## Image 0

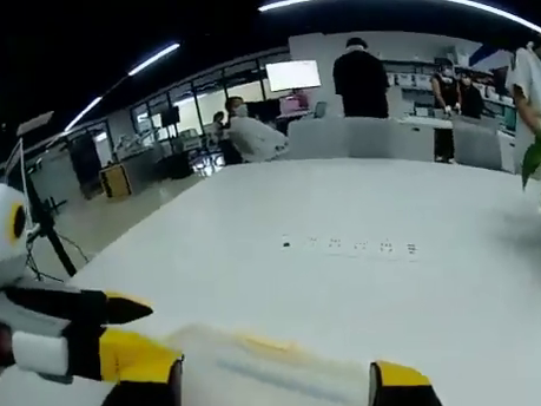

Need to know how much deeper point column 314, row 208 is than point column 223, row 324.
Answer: About 26.6cm
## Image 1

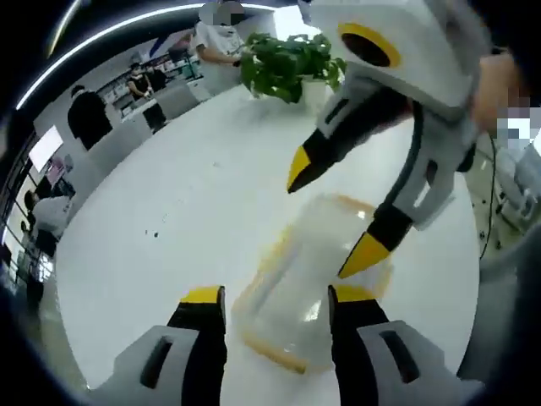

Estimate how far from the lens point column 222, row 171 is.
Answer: About 37.6cm
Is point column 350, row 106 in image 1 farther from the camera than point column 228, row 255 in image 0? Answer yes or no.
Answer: No
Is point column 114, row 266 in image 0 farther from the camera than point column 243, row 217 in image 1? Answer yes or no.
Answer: Yes
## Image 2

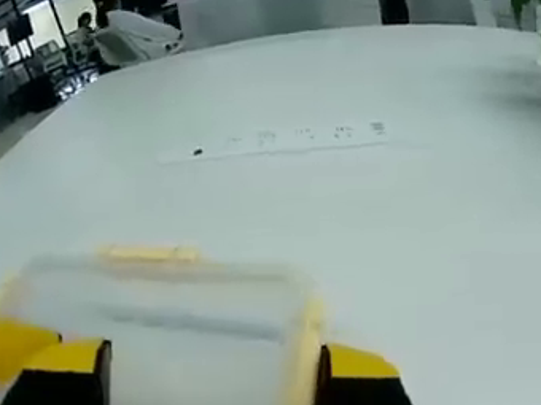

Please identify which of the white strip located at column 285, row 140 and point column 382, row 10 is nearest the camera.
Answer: The white strip located at column 285, row 140
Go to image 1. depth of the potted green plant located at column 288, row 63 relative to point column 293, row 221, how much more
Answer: About 10.8cm
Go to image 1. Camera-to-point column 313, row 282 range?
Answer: About 20.7cm
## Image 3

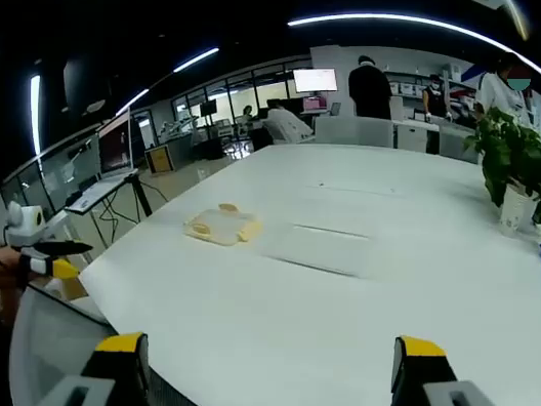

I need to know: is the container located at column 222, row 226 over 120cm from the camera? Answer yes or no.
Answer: No
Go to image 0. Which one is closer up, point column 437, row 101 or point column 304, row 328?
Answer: Point column 304, row 328
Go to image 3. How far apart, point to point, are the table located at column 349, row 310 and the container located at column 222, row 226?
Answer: About 33.7cm
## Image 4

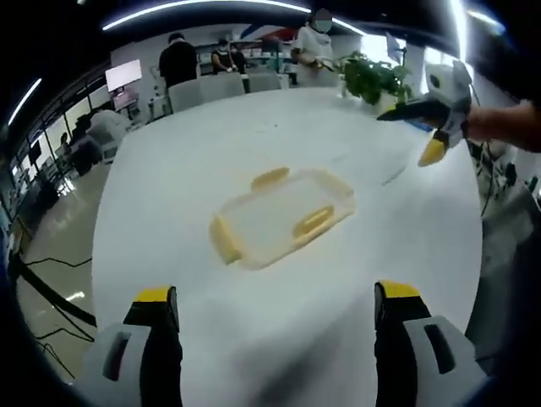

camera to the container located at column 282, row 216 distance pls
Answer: About 23.4cm
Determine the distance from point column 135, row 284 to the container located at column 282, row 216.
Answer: About 21.6cm
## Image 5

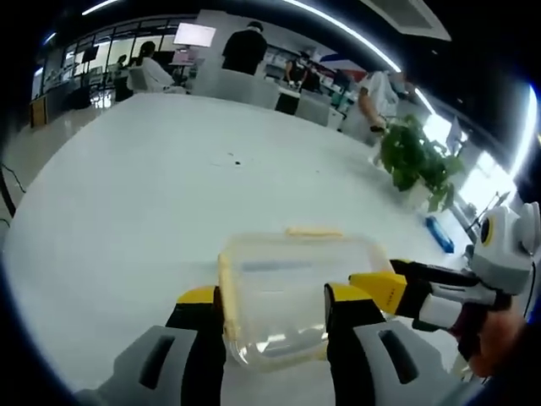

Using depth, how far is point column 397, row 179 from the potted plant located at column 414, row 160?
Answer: About 9.2cm
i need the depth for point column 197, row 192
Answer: About 25.2cm
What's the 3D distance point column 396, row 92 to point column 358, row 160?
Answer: About 97.4cm
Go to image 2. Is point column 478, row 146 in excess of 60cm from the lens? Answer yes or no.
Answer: No
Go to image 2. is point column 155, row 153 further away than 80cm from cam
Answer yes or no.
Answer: No
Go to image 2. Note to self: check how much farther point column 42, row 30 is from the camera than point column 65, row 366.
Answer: About 384.5cm
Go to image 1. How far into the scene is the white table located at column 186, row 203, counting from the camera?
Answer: About 32.7cm
